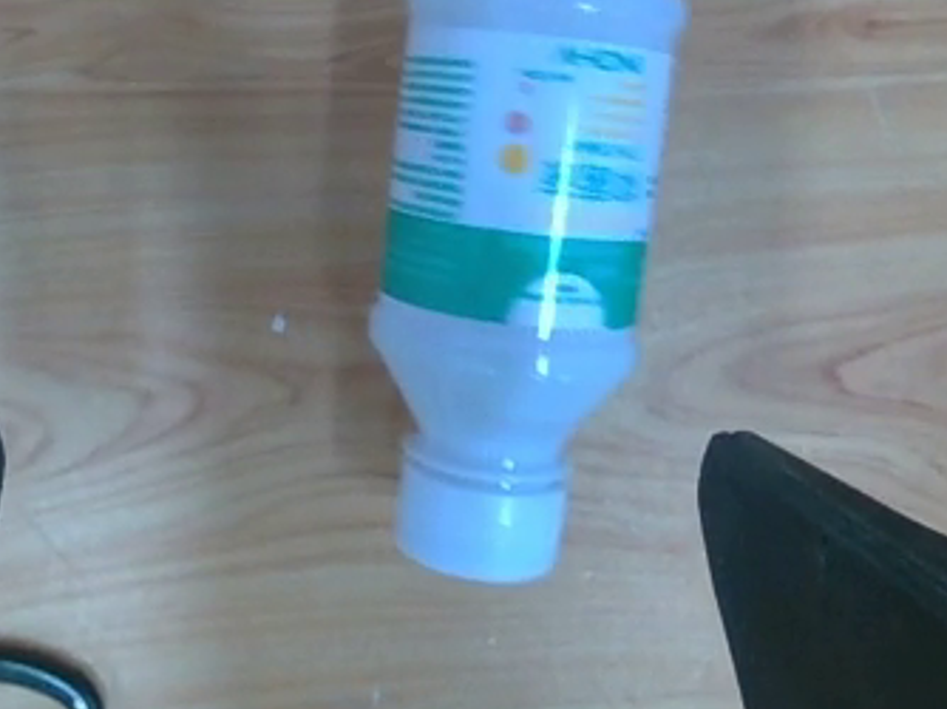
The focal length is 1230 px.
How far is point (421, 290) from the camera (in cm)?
19.8
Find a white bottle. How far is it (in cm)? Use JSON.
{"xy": [534, 112], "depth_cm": 18.6}
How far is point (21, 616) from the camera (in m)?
0.236
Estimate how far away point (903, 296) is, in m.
0.241
